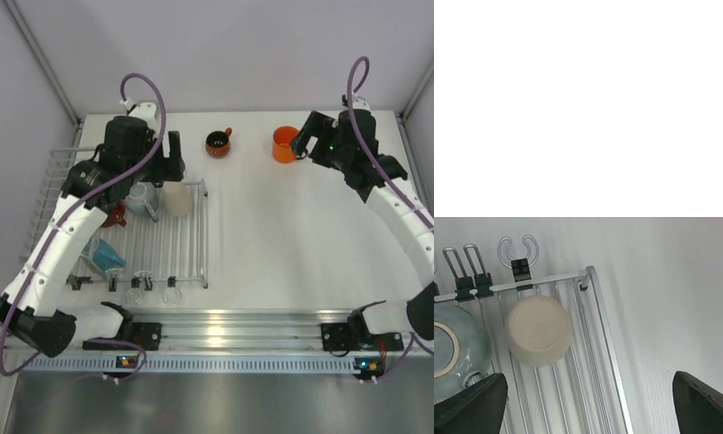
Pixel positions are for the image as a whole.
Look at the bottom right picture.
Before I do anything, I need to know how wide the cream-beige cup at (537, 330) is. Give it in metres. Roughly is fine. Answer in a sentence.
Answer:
A grasp on the cream-beige cup at (537, 330) requires a jaw opening of about 0.06 metres.
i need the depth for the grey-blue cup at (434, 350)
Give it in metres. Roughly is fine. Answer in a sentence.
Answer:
From the viewpoint of this photo, the grey-blue cup at (434, 350) is 0.30 metres away.
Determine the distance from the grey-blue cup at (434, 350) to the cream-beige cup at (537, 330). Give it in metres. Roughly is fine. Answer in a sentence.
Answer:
The segment joining the grey-blue cup at (434, 350) and the cream-beige cup at (537, 330) has a length of 0.10 metres.
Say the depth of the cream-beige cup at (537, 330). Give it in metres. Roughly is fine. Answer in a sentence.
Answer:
Along the camera's viewing axis, the cream-beige cup at (537, 330) is 0.29 metres out.
